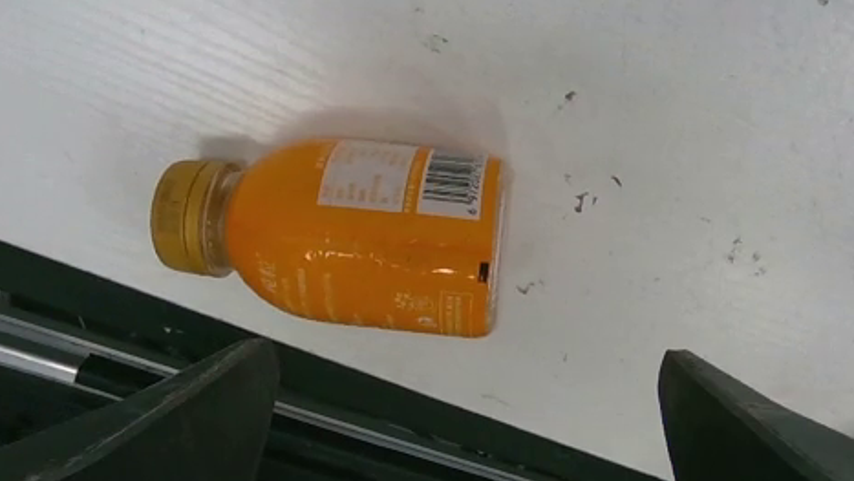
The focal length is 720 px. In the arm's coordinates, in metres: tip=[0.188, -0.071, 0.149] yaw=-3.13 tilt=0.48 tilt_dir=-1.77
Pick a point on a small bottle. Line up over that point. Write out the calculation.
Small bottle: at (355, 233)
Spot straight below the gripper: (448, 239)
Offset right in the picture ≈ -0.028 m
Offset up in the picture ≈ 0.000 m
Picture right, in the arm's axes = (cos(yaw), sin(yaw)) = (cos(-3.13), sin(-3.13)) = (-1.000, -0.012)
Picture up, in the arm's axes = (-sin(yaw), cos(yaw)) = (0.012, -1.000)
Move = offset right · picture right + offset up · picture up = -0.028 · (-1.000, -0.012) + 0.000 · (0.012, -1.000) = (0.028, 0.000) m
Target = tip + move = (0.188, -0.071) + (0.028, 0.000) = (0.216, -0.071) m
Distance to move = √(0.028² + 0.000²) = 0.028 m
Lined up before the move (within 0.02 m)? 0.028 ≥ 0.02, so no
